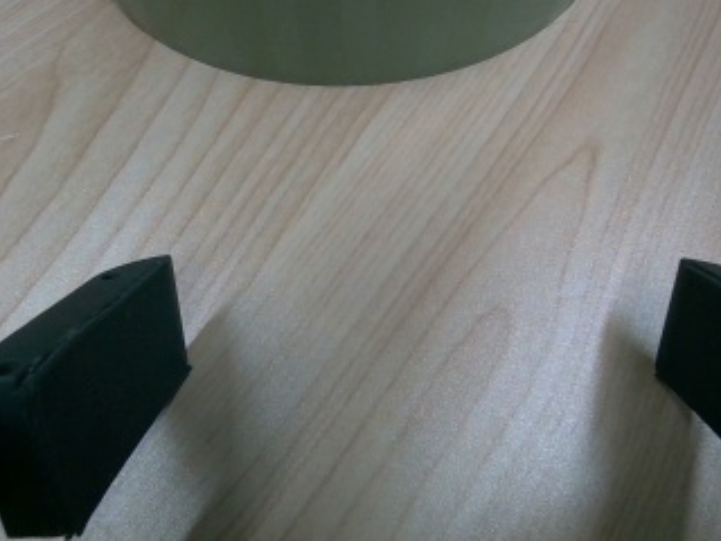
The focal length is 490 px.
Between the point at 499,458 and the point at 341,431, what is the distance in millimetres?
29

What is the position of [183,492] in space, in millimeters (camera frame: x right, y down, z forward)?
(-31, 39, 88)

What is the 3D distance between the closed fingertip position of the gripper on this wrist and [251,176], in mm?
49

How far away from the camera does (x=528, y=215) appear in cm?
10.8

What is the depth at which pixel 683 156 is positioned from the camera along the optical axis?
0.113 m

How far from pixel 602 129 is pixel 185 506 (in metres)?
0.121

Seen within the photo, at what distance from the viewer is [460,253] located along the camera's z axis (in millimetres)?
104

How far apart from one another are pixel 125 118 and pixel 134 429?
8.3cm

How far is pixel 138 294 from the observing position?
74 mm

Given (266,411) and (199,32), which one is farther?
(199,32)

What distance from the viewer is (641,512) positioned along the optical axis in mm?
83

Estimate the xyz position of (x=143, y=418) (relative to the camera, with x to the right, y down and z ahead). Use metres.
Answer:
(-0.032, 0.022, 0.074)

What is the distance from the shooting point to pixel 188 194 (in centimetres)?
11.3

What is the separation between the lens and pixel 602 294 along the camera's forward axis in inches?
3.92

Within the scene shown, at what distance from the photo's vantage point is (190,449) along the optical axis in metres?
0.091

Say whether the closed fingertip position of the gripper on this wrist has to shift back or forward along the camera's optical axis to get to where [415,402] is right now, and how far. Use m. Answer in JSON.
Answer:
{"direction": "back", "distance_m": 0.021}

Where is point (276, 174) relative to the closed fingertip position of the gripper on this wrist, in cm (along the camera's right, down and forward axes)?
(-3.4, -3.0, 0.1)

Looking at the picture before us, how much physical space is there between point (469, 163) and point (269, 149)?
0.156 ft

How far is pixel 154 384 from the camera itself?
0.252ft

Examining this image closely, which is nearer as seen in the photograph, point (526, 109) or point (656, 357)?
point (656, 357)

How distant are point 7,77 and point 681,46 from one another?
0.178 meters

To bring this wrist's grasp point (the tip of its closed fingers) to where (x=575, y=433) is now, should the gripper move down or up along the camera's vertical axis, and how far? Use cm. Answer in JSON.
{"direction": "down", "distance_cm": 2.3}

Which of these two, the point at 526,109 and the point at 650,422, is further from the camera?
the point at 526,109

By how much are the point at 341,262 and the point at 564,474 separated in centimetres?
5.9

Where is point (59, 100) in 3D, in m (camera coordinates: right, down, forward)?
(-0.076, -0.043, 0.126)
